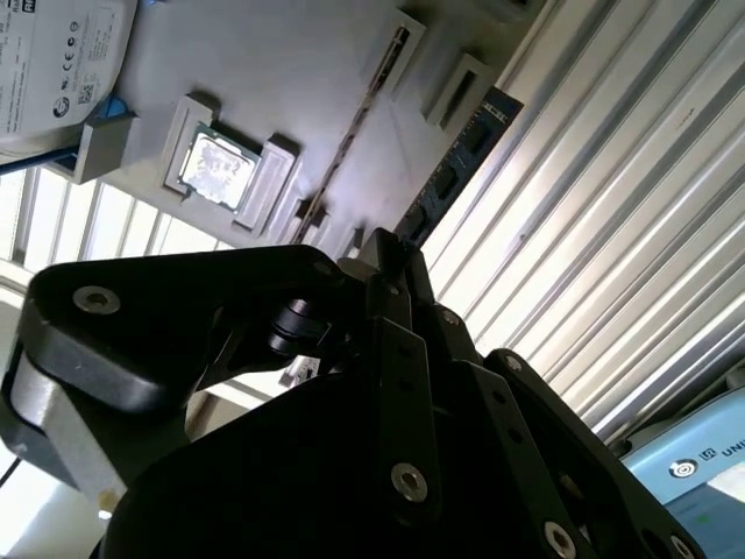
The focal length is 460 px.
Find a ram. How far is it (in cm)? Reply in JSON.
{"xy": [456, 163], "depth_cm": 14.0}
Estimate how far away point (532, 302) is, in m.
0.294
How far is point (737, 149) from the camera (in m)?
0.243
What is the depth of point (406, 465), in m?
0.065
